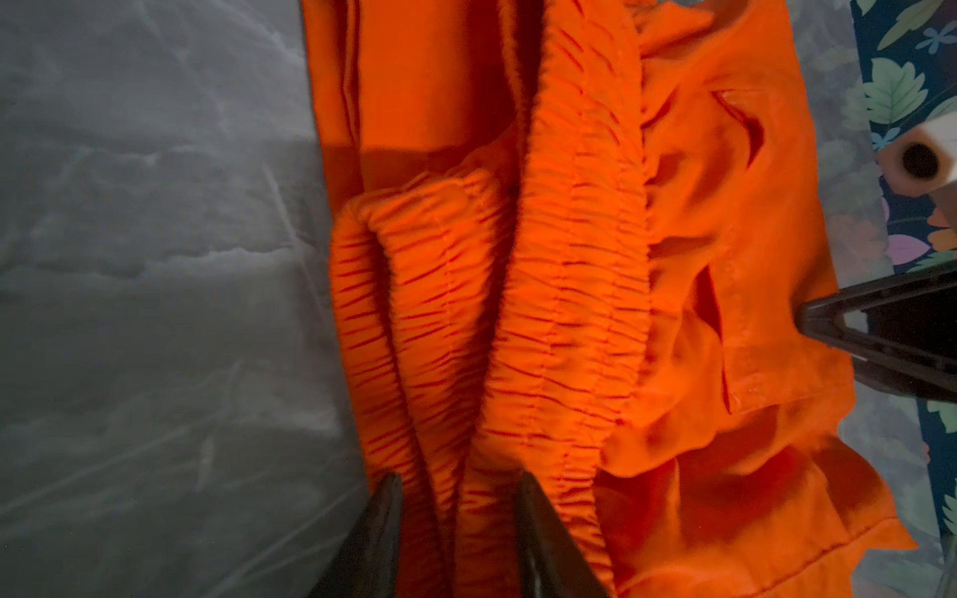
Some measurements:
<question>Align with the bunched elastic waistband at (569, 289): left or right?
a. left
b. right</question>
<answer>b.</answer>
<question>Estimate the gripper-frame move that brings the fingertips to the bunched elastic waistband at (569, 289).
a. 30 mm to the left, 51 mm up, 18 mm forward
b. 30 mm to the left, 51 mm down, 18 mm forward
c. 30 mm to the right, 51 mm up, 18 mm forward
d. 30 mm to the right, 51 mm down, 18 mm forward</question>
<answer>c.</answer>
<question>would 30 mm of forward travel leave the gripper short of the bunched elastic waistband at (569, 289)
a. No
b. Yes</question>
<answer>a.</answer>
